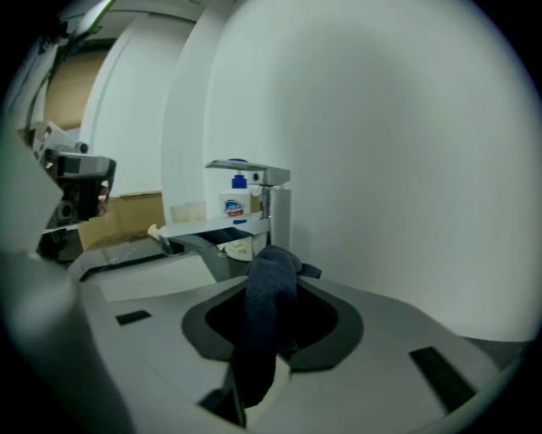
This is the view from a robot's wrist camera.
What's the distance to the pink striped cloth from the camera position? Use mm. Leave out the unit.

Pink striped cloth not found

